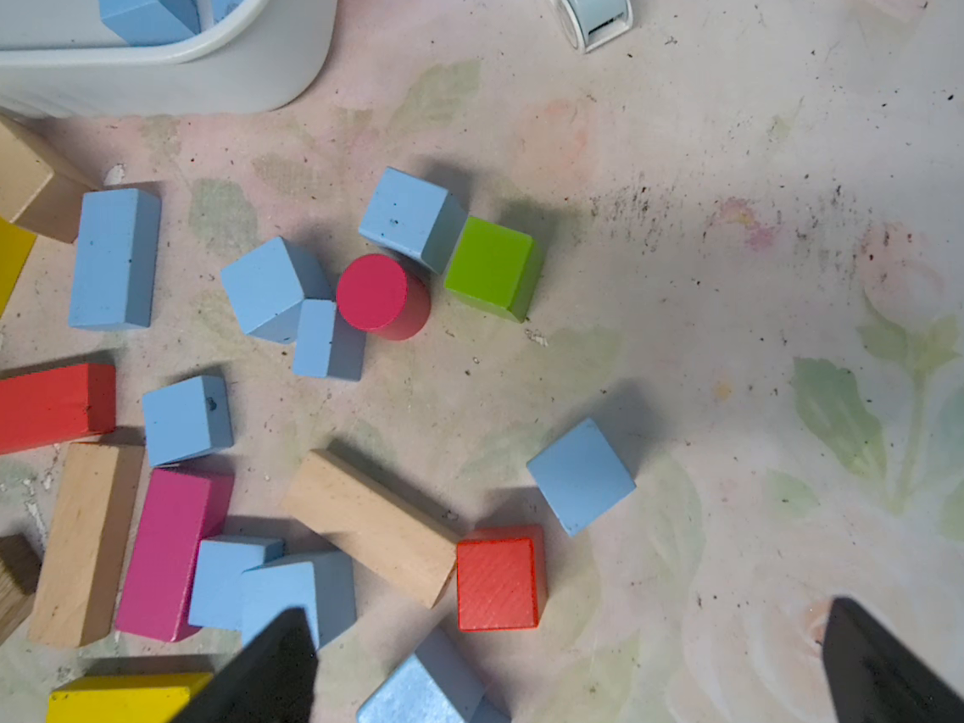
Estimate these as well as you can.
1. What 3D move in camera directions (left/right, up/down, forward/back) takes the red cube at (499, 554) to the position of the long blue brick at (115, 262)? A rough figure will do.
Left by 18 centimetres; up by 10 centimetres; forward by 5 centimetres
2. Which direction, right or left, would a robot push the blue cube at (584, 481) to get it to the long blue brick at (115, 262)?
Left
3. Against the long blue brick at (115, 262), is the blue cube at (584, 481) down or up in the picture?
Down
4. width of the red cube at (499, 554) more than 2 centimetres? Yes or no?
Yes
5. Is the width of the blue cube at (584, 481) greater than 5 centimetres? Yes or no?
No
